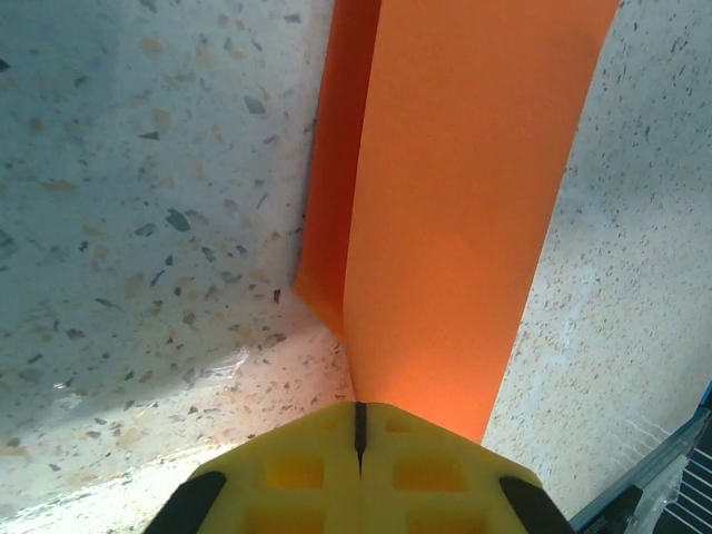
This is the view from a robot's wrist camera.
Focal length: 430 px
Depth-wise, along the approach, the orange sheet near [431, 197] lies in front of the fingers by 0.05m.
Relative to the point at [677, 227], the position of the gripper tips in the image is lower.
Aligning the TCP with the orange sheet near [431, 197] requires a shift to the right.
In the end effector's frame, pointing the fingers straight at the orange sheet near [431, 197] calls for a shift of 0.02m right and 0.04m up.
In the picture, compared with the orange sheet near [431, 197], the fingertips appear lower.
